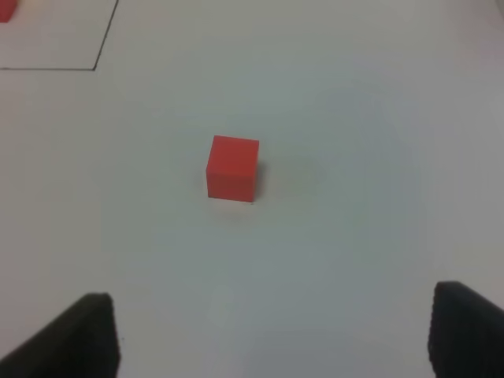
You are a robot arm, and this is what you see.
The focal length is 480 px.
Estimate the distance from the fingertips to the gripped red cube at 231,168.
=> Around 26.8 cm, I'd say.
